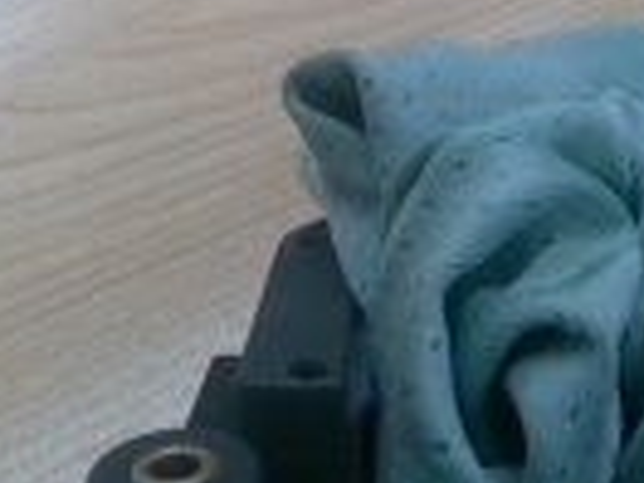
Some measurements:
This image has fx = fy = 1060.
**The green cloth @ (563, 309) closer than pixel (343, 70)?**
yes

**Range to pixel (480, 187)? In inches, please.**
Maybe 3.4 inches.

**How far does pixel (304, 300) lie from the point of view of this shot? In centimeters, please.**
That's 9.1 centimeters.

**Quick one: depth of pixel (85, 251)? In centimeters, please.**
Around 16.9 centimeters.

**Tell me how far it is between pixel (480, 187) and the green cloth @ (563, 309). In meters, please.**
My estimate is 0.012 meters.

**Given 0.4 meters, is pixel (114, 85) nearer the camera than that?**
yes

